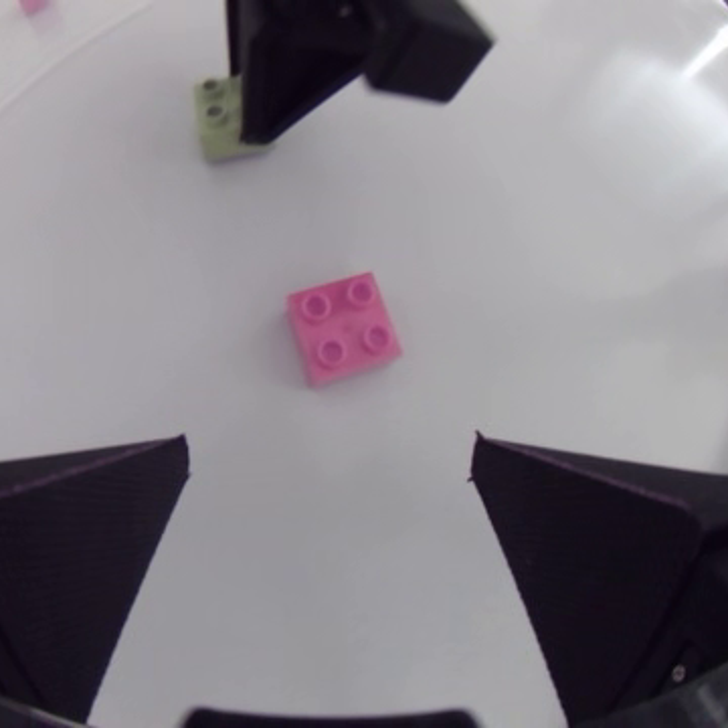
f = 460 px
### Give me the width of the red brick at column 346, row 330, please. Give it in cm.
roughly 3.3 cm

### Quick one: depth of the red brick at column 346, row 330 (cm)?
Its depth is about 15.4 cm.

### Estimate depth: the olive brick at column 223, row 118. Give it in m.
The olive brick at column 223, row 118 sits about 0.169 m away.

